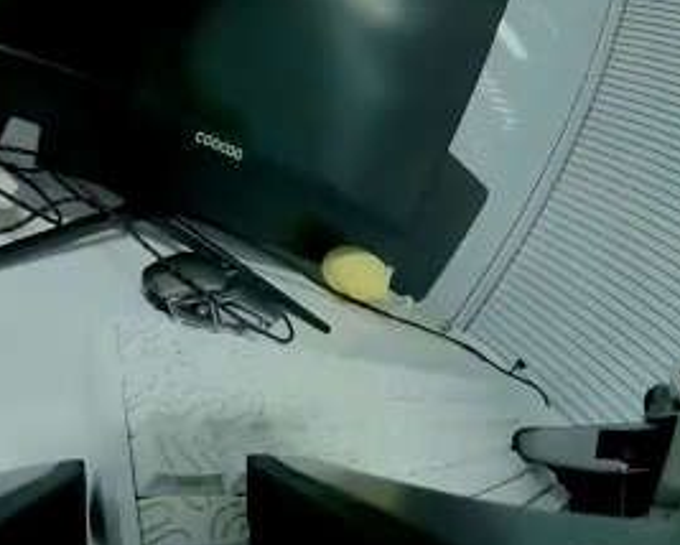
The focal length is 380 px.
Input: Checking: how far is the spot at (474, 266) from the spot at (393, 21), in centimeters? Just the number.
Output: 63.9
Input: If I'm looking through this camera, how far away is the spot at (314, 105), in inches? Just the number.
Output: 13.3
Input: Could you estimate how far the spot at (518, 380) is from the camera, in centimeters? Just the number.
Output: 79.9
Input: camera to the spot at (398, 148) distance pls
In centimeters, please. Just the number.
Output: 44.7
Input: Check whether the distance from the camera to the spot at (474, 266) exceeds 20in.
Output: yes
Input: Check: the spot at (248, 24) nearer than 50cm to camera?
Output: yes
